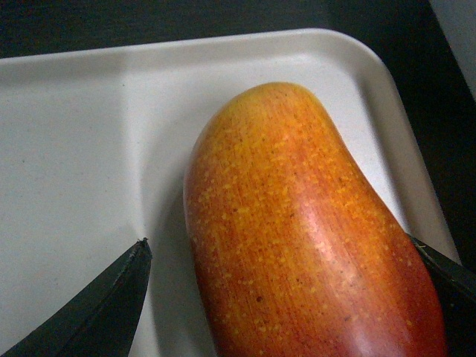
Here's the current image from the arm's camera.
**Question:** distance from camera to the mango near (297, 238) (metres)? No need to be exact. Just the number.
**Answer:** 0.06

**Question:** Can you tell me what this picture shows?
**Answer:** A speckled orange and red fruit that looks like a mango lies in a pale, shallow tray, with dark gripper fingers at the edges of the view.

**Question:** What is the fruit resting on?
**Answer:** a pale, shallow tray

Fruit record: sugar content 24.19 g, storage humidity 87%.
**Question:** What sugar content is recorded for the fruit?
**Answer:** 24.19 g

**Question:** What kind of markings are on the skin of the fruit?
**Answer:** small dark specks

